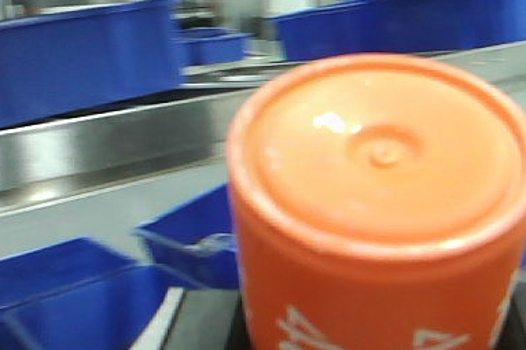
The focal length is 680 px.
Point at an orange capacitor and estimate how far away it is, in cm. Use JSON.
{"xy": [385, 253], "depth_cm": 8.0}
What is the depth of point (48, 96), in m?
1.004
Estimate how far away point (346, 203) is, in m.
0.085
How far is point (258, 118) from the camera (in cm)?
9.7
